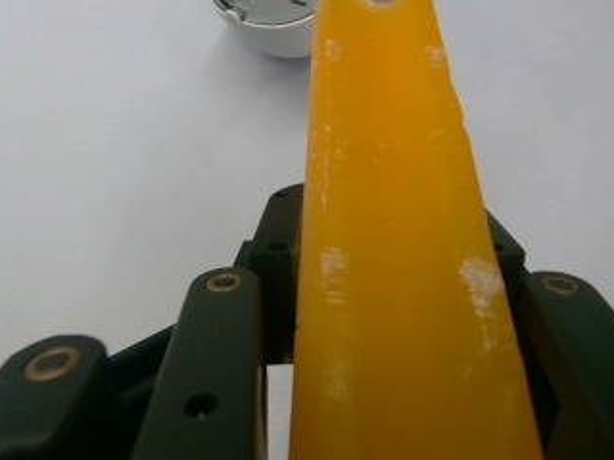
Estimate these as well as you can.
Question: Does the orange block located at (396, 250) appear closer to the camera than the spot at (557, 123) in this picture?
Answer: yes

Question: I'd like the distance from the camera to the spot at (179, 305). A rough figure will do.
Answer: 23 cm

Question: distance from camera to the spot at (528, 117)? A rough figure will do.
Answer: 23 cm

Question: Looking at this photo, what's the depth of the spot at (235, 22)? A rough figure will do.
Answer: 21 cm

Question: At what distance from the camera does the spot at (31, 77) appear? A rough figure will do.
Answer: 28 cm

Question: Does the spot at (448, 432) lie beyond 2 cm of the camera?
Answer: yes

